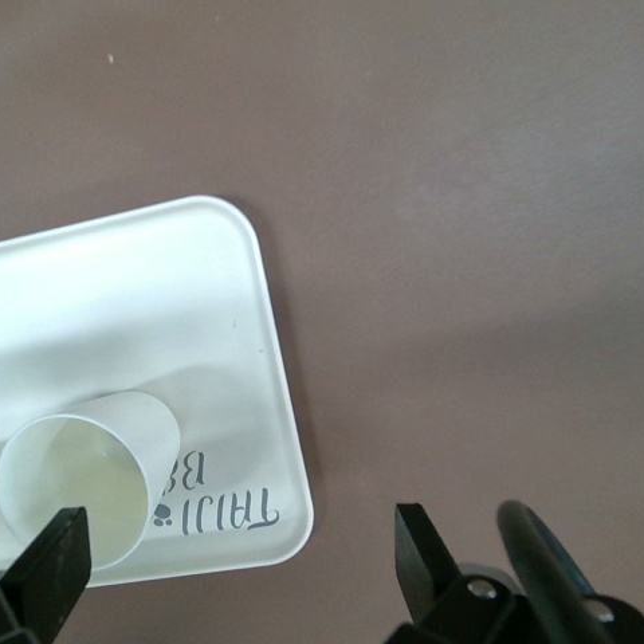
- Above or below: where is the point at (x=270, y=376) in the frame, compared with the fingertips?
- The point at (x=270, y=376) appears above the fingertips in the frame.
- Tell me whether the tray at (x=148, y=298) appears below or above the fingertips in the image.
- In the image, the tray at (x=148, y=298) is above the fingertips.
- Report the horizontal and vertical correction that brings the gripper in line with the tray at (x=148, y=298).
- About 6.3 centimetres to the left and 5.8 centimetres up.
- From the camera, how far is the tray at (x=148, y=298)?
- About 30.9 centimetres.
